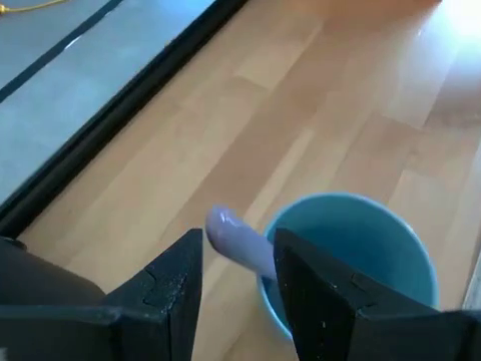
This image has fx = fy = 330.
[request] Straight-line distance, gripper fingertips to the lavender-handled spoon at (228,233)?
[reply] Estimated at 0.4 centimetres.
